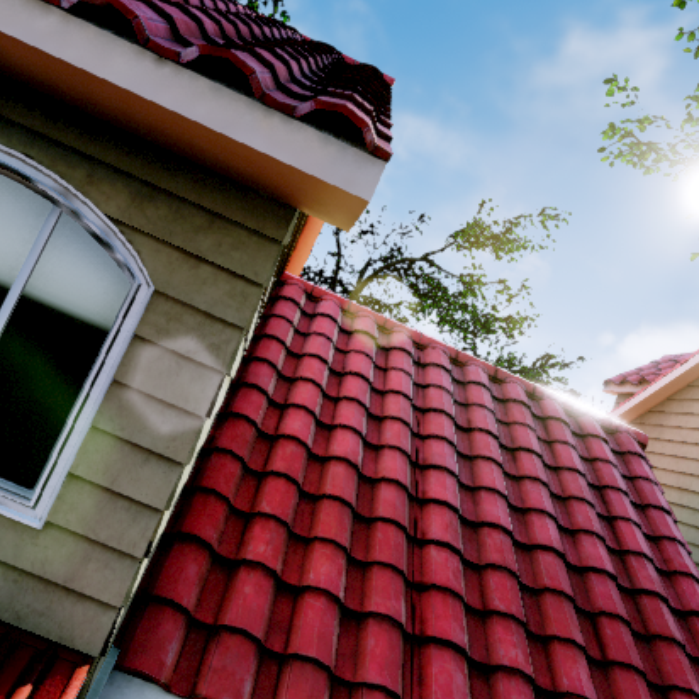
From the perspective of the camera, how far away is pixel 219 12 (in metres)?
3.71

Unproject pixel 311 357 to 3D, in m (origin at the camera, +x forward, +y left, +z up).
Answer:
(5.86, 0.44, -0.08)

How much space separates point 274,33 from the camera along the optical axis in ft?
15.9

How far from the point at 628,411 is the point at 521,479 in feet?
18.8

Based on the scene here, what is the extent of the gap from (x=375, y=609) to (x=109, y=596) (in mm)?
2104

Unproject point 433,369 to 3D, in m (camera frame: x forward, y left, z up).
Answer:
(6.74, -0.98, -0.23)

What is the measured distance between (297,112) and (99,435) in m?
1.81

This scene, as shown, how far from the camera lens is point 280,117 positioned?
2.40 meters

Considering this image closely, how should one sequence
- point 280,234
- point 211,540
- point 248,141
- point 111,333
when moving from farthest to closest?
point 211,540, point 280,234, point 111,333, point 248,141

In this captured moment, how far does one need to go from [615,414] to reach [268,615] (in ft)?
29.7

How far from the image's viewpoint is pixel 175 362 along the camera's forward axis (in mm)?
2699

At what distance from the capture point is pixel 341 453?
498 cm

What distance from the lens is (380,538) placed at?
4522mm

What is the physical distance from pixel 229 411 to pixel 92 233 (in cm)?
242

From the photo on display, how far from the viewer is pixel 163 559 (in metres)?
3.62

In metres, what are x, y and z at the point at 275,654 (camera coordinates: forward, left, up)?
(3.56, 0.50, -2.00)

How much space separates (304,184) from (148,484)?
5.43 ft

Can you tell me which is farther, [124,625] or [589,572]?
[589,572]

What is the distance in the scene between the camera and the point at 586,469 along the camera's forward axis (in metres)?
6.68

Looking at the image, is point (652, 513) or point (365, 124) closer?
point (365, 124)

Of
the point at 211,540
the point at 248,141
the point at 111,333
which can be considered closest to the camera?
the point at 248,141

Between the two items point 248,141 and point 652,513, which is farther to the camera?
point 652,513

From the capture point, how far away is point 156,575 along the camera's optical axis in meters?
3.50
